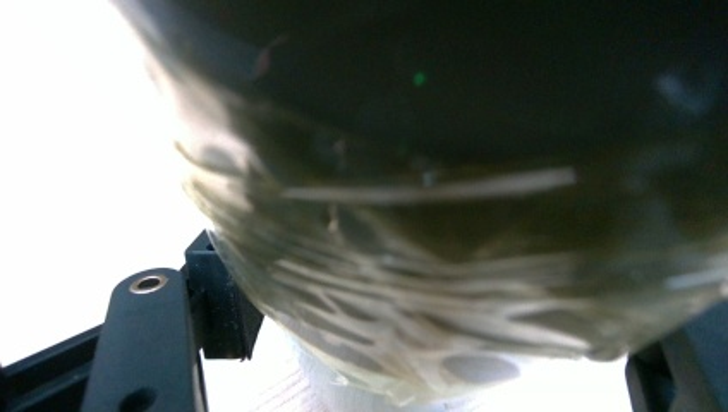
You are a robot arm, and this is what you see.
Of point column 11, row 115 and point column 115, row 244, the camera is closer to point column 115, row 244.
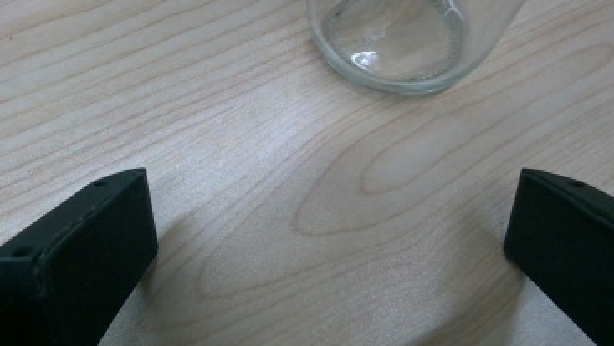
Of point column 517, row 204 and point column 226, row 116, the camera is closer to point column 517, row 204.
